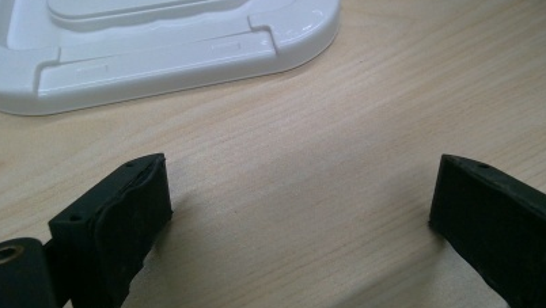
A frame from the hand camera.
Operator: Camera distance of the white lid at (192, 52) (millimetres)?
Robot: Its depth is about 121 millimetres.
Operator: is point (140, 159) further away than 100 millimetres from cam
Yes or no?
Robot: No.
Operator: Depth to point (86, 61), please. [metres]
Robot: Depth: 0.118 metres.
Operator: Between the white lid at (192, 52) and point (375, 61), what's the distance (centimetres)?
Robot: Around 8.0 centimetres.
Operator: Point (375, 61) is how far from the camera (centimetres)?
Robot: Estimated at 13.1 centimetres.
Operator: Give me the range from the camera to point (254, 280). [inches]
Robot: 3.6 inches, roughly.
